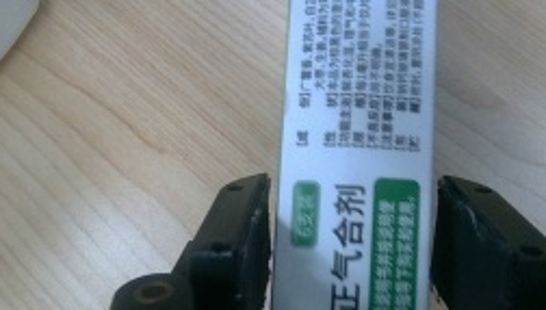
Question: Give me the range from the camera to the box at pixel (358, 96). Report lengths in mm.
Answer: 84 mm or so.

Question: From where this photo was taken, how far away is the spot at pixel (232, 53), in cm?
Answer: Approximately 19.0 cm.

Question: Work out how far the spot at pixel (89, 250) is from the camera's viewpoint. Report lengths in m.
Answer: I'd say 0.184 m.

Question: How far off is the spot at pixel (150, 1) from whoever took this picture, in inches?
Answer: It's about 7.8 in away.

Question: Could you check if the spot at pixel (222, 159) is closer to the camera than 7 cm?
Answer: Nope.

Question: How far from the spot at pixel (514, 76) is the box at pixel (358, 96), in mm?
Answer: Straight line: 119 mm.

